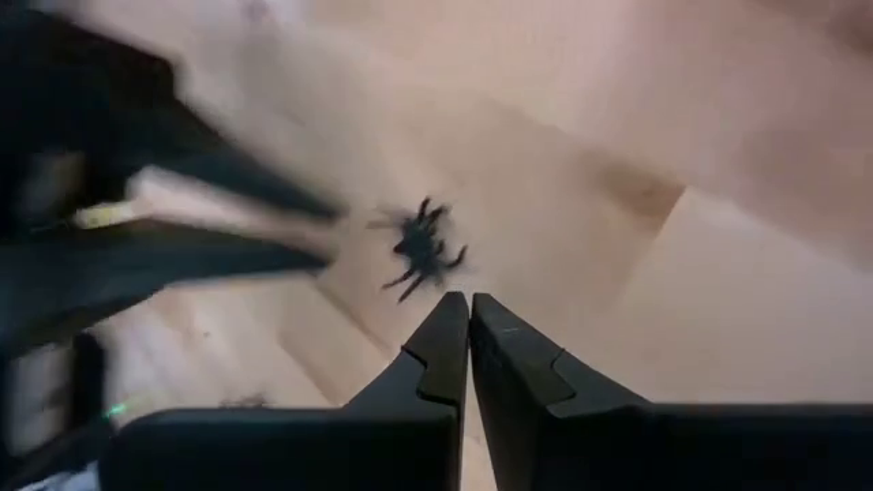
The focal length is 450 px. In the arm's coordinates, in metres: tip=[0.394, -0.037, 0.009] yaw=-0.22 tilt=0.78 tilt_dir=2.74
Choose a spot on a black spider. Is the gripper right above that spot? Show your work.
Black spider: at (419, 246)
Going straight down, the gripper lands at: (497, 309)
Offset right in the image ≈ -0.026 m
Offset up in the image ≈ 0.013 m
Image right, in the arm's axes = (cos(yaw), sin(yaw)) = (cos(-0.22), sin(-0.22)) = (0.976, -0.218)
Image up, in the arm's axes = (-sin(yaw), cos(yaw)) = (0.218, 0.976)
Move = offset right × image right + offset up × image up = -0.026 × (0.976, -0.218) + 0.013 × (0.218, 0.976) = (-0.023, 0.018) m
New position = tip + move = (0.394, -0.037) + (-0.023, 0.018) = (0.371, -0.019) m
Length of the move = √((-0.023)² + 0.018²) = 0.029 m
Lined up (within 0.02 m)? 0.029 ≥ 0.02, so no
